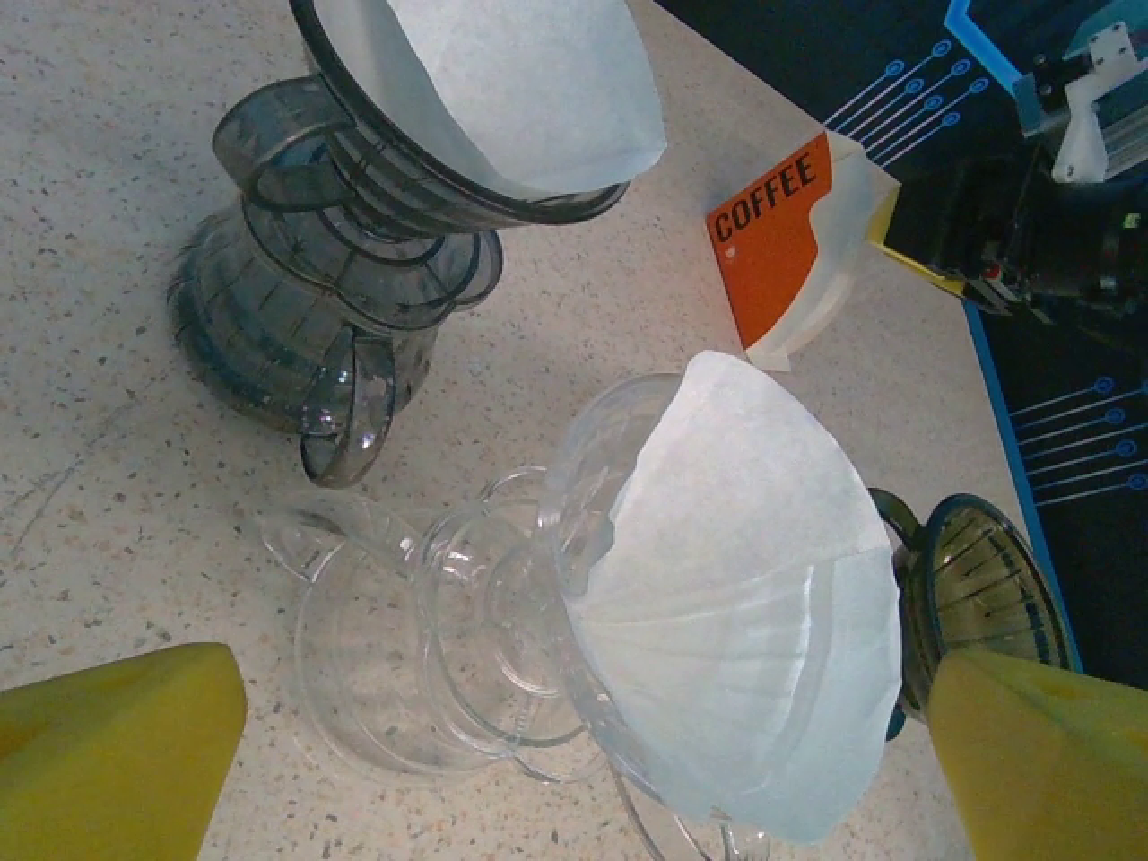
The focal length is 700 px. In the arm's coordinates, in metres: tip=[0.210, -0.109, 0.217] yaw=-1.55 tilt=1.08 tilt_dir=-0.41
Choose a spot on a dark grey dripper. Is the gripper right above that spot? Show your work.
Dark grey dripper: at (305, 269)
Where the gripper would land: (220, 729)
Offset right in the image ≈ -0.024 m, after correcting for the viewing angle (in raw pixels, the point is right of the landing spot)
Offset up in the image ≈ 0.127 m
Image right, in the arm's axes = (cos(yaw), sin(yaw)) = (cos(-1.55), sin(-1.55)) = (0.021, -1.000)
Image up, in the arm's axes = (-sin(yaw), cos(yaw)) = (1.000, 0.021)
Move = offset right · image right + offset up · image up = -0.024 · (0.021, -1.000) + 0.127 · (1.000, 0.021) = (0.126, 0.027) m
New position = tip + move = (0.210, -0.109) + (0.126, 0.027) = (0.336, -0.082) m
Length of the move = √(0.126² + 0.027²) = 0.129 m
Lined up (within 0.02 m)? 0.129 ≥ 0.02, so no
